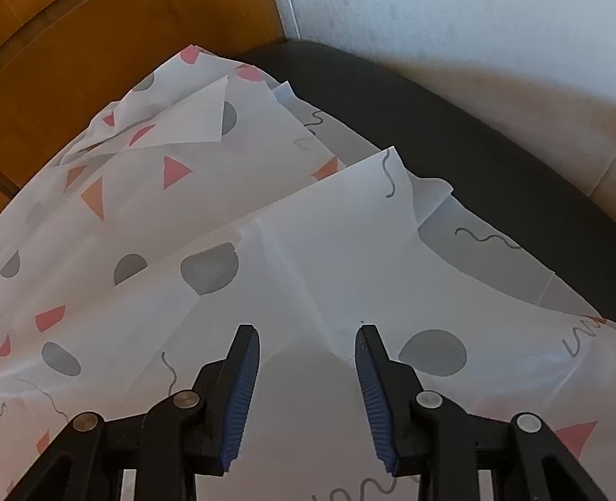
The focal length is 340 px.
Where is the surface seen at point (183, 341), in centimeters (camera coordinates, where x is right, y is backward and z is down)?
(-6.8, -17.5, 5.0)

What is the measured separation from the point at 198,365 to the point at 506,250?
19.8cm

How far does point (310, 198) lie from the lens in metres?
0.163

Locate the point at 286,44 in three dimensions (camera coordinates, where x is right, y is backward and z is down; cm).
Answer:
(-2.6, -36.2, -25.1)

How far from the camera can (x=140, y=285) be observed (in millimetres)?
164

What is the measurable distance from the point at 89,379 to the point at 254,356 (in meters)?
0.157

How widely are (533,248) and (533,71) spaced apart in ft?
0.444

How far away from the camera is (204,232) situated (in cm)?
23.4

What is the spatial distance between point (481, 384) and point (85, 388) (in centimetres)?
24.2

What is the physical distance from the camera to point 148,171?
0.247m

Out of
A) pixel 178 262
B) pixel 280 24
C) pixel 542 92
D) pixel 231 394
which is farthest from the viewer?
pixel 280 24

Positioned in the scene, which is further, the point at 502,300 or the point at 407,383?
the point at 502,300

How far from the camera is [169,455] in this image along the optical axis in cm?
5.7

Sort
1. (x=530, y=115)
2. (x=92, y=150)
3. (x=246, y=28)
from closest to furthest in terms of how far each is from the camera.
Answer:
(x=530, y=115), (x=92, y=150), (x=246, y=28)

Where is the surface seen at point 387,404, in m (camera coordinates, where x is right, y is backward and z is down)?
(0.019, -0.073, 0.036)

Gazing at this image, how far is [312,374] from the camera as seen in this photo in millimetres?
174

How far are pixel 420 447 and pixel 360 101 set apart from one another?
0.276 m

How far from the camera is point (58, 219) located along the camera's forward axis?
0.228m

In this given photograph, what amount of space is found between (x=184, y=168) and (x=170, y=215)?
0.040 m

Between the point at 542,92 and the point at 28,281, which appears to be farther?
the point at 28,281

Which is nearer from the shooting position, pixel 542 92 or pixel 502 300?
pixel 502 300

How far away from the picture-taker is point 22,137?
25.4 centimetres

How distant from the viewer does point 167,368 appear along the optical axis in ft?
0.591
